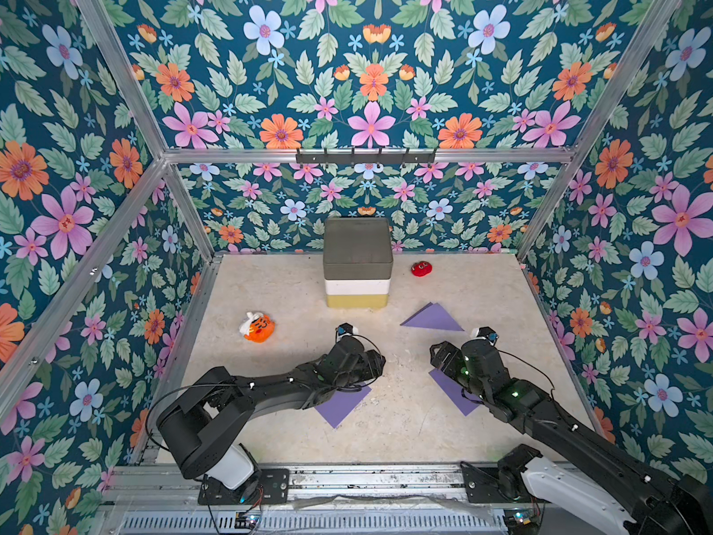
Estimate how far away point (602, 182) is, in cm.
87.1
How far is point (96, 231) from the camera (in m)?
0.735
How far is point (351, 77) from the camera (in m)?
0.801
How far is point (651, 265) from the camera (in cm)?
73.8
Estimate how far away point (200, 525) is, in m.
0.713
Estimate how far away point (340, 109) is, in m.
0.863
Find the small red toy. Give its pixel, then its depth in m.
(420, 269), 1.138 m
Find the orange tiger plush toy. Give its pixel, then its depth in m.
(257, 327), 0.964 m
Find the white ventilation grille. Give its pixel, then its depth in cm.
(389, 522), 71.3 cm
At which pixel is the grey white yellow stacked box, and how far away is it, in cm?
(358, 251), 118.9 cm
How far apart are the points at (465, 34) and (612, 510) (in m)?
0.945
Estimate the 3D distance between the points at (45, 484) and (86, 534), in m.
0.182
